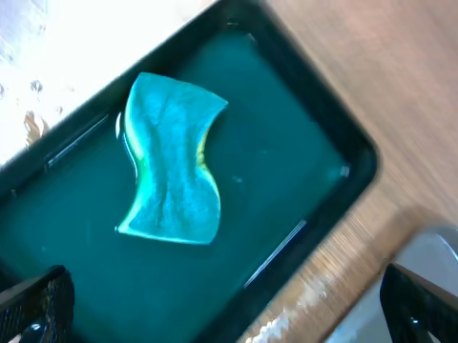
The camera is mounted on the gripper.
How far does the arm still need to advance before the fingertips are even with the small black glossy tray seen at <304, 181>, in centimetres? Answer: 17.3 cm
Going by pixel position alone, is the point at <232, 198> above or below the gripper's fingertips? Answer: Above
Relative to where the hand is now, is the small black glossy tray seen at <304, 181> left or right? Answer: Right
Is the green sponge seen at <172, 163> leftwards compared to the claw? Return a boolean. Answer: True
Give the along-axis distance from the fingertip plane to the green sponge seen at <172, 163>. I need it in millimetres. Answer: 123 mm
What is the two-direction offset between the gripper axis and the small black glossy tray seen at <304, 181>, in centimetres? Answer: Right: 6.9 cm, down: 5.6 cm
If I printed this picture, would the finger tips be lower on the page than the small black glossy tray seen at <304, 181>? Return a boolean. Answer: True
